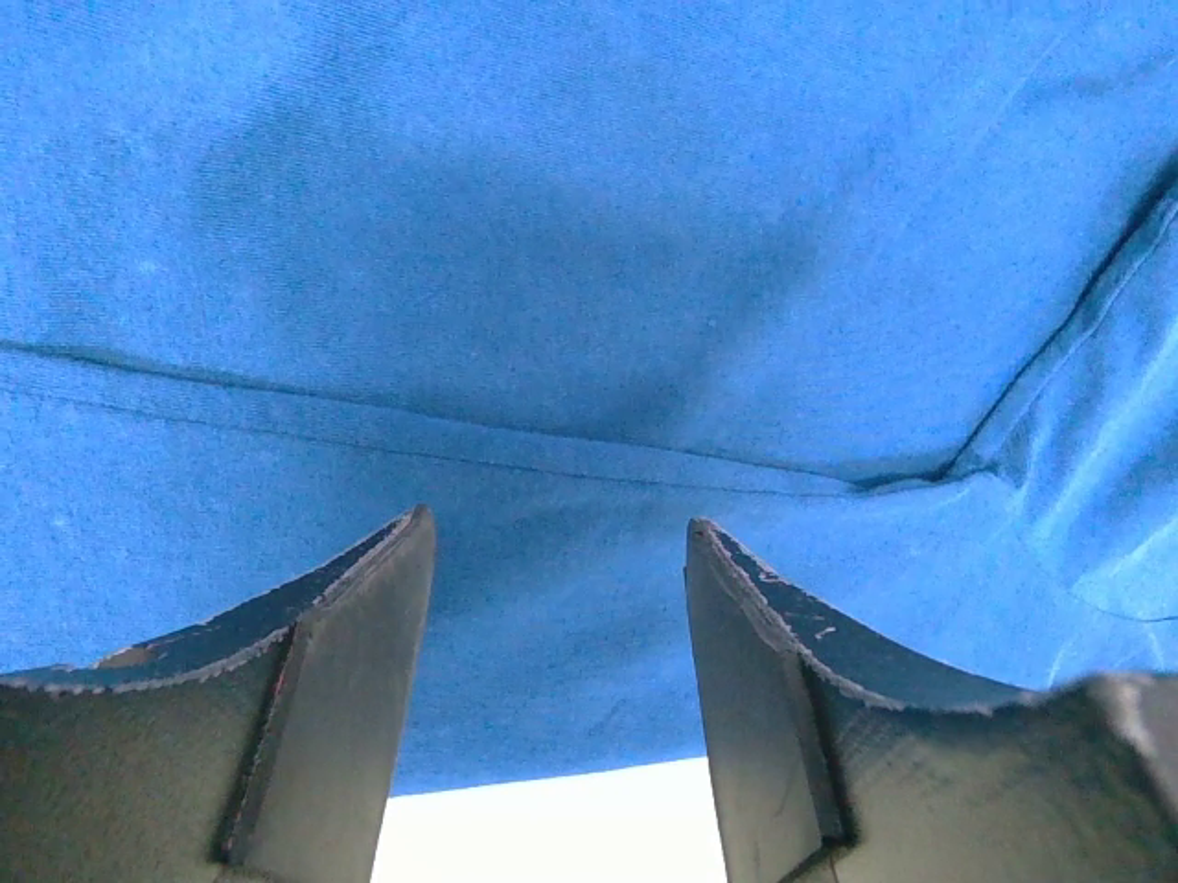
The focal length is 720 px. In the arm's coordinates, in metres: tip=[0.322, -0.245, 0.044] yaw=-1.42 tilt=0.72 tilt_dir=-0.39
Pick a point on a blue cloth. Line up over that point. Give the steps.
Blue cloth: pixel (578, 276)
Going straight down, the gripper lands at: (515, 489)
Gap right in the picture ≈ 0.016 m
Gap up in the picture ≈ 0.050 m
Picture right, in the arm's axes = (cos(yaw), sin(yaw)) = (cos(-1.42), sin(-1.42)) = (0.150, -0.989)
Picture up, in the arm's axes = (-sin(yaw), cos(yaw)) = (0.989, 0.150)
Move = gap right · picture right + gap up · picture up = 0.016 · (0.150, -0.989) + 0.050 · (0.989, 0.150) = (0.052, -0.008) m
Goal = tip + move = (0.322, -0.245) + (0.052, -0.008) = (0.374, -0.253) m
Length of the move = √(0.052² + (-0.008)²) = 0.053 m
Lined up before moving (within 0.02 m)? 0.053 ≥ 0.02, so no
